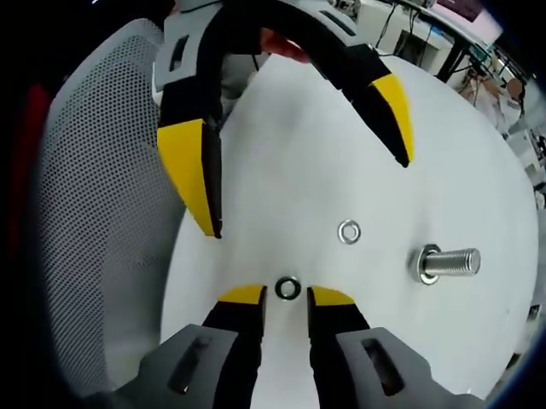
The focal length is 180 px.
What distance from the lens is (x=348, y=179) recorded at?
151mm

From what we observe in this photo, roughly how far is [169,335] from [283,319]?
0.387ft

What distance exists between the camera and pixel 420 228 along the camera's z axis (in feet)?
0.444

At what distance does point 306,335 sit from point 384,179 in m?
0.154

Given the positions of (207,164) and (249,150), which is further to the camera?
(249,150)

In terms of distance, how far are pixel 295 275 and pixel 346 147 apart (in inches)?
4.92

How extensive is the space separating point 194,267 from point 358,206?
150mm

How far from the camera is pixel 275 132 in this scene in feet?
0.548

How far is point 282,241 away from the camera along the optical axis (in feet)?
0.459

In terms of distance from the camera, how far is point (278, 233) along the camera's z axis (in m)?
0.142

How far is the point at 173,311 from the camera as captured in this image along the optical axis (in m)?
0.127

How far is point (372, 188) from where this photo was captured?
148 mm

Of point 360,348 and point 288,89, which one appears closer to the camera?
point 360,348

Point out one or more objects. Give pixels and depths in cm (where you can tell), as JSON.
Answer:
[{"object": "table", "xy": [281, 128], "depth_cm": 16.8}, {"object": "large bolt", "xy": [448, 262]}]

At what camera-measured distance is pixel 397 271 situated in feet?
0.418

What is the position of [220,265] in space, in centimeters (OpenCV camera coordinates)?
(-4.8, 4.7, 13.7)

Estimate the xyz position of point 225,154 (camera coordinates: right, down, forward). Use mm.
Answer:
(-51, -52, 164)
